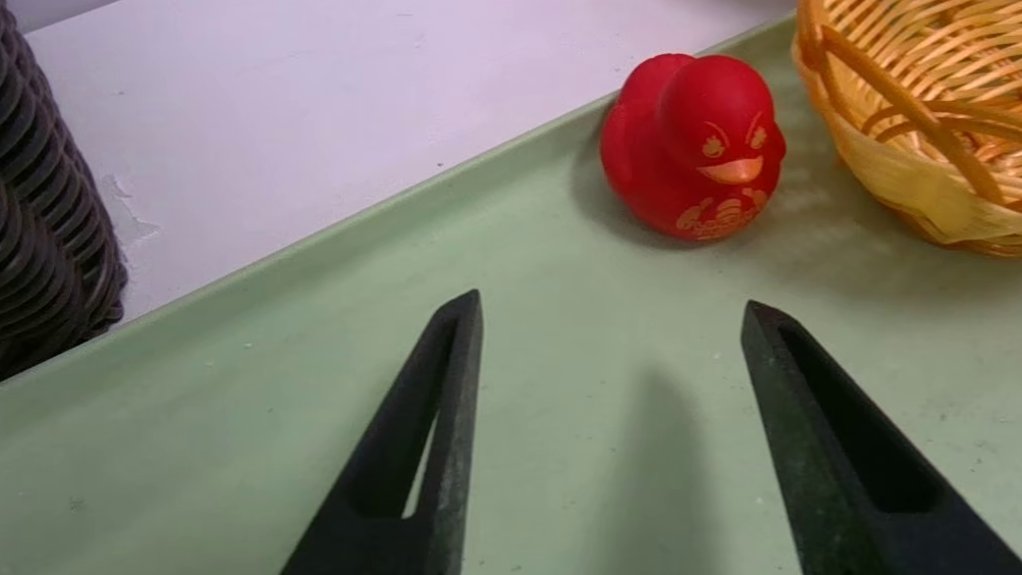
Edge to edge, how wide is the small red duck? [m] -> 0.043
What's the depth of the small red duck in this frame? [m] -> 0.143
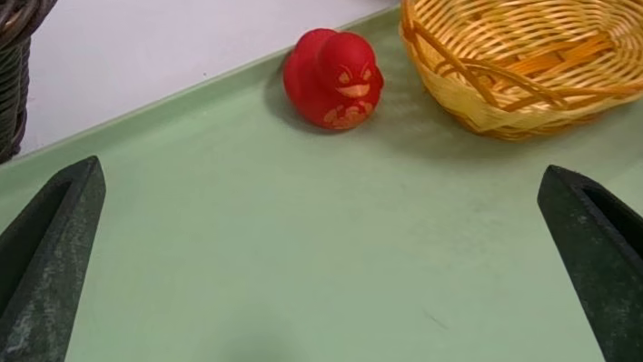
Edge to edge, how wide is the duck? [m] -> 0.047
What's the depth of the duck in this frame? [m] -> 0.255
